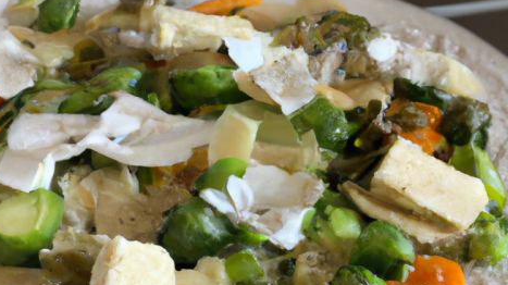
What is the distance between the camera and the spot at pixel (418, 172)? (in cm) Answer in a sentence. The depth of the spot at pixel (418, 172) is 30.6 centimeters.
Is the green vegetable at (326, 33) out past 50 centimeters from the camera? No
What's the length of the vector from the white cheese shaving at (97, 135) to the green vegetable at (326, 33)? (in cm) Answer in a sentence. The segment joining the white cheese shaving at (97, 135) and the green vegetable at (326, 33) has a length of 10.6 centimeters.
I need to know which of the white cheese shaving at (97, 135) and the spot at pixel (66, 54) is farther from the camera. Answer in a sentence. Of the white cheese shaving at (97, 135) and the spot at pixel (66, 54), the more remote from the camera is the spot at pixel (66, 54).
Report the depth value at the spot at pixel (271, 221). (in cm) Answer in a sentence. Measured from the camera, the spot at pixel (271, 221) is 30.0 centimeters away.
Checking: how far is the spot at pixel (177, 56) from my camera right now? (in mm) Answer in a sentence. The spot at pixel (177, 56) sits 349 millimeters from the camera.
